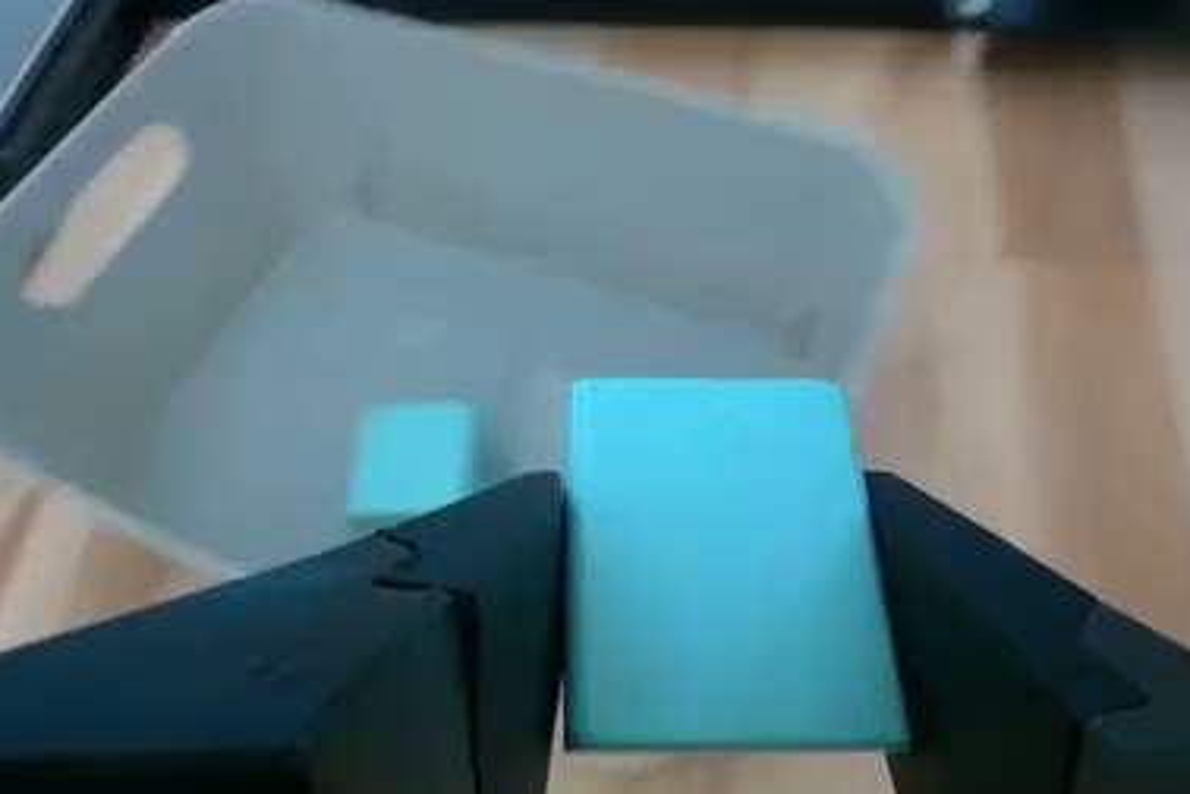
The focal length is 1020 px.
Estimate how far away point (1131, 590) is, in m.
0.25
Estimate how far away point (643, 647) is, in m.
0.09
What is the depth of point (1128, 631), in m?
0.07
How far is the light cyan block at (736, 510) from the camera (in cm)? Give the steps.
True size ~ 3.7 cm
Edge pixels: (736, 379), (736, 748)
Size in the image = 748 - 379 = 369 px
Distance from the camera = focal length * true size / size in the image = 1020 * 3.7 / 369 = 10.2 cm
